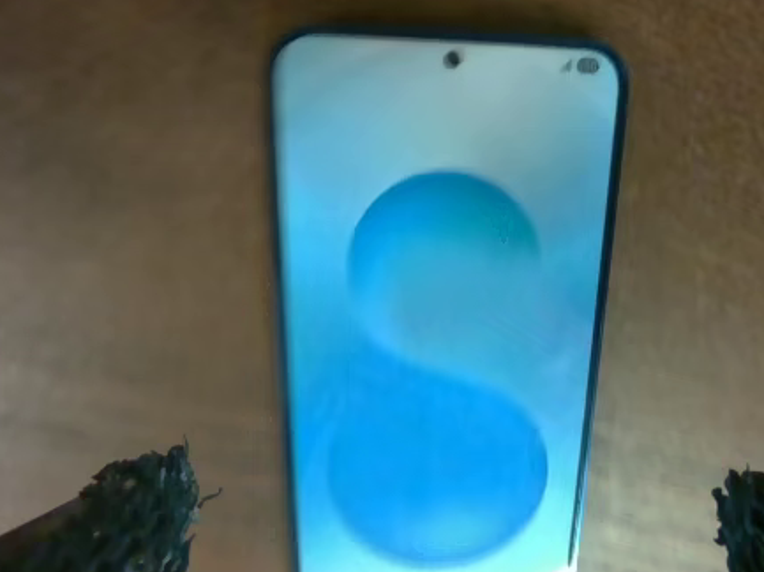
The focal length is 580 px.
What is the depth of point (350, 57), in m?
0.120
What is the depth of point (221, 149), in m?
0.128
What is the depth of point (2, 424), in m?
0.139
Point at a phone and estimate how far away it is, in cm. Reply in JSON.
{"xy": [445, 135], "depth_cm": 12.6}
